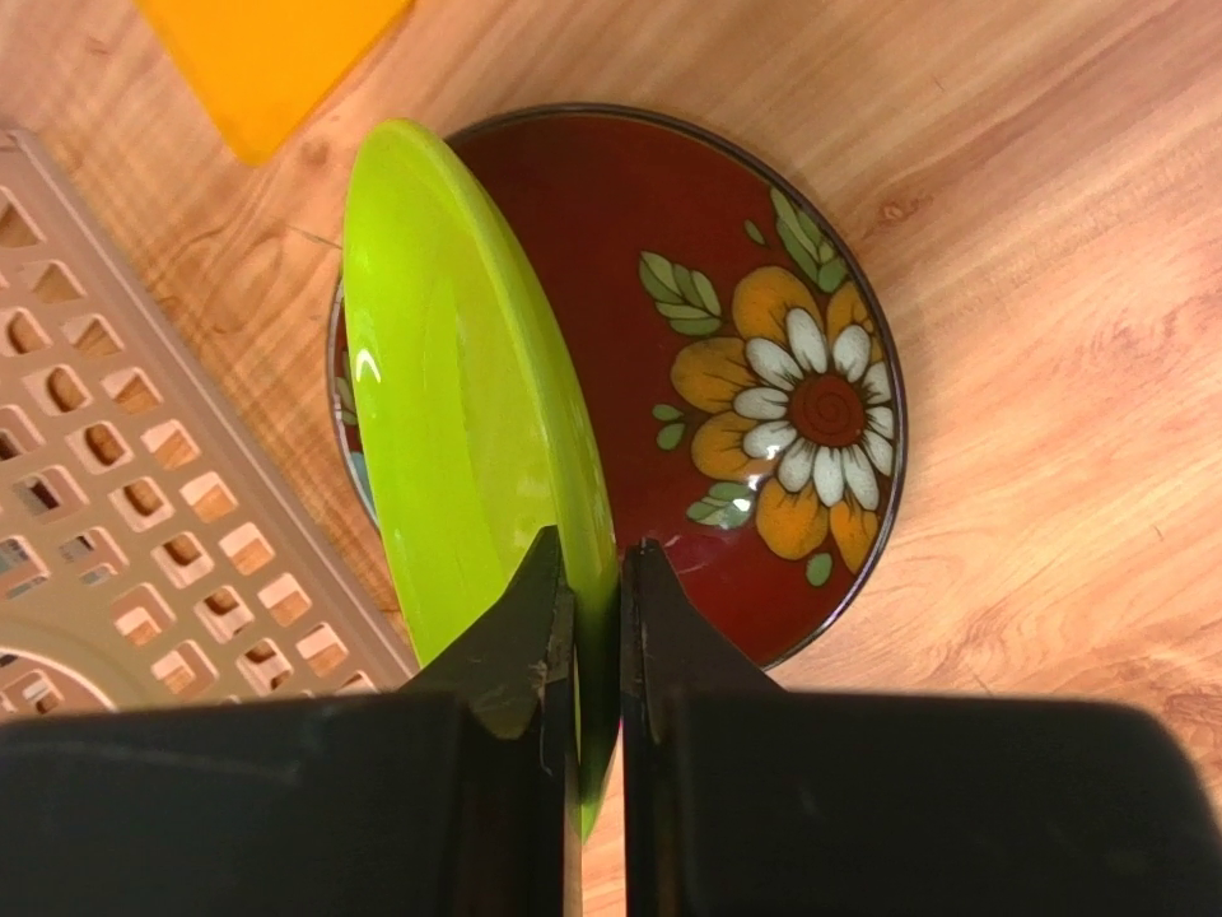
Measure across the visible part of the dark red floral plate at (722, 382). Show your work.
Actual span ≈ 13.3 cm
Edge pixels: (615, 107), (832, 621)
Apparent span = √((832 - 615)² + (621 - 107)²) = 558 px
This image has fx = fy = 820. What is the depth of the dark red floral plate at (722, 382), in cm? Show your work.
Distance = focal length · actual span / apparent span = 820 · 13.3 / 558 = 19.5 cm
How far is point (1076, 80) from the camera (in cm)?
16.5
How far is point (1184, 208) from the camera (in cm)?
16.6
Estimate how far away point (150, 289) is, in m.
0.276
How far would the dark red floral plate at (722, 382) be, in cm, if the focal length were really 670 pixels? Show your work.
Distance = focal length · actual span / apparent span = 670 · 13.3 / 558 = 16.0 cm
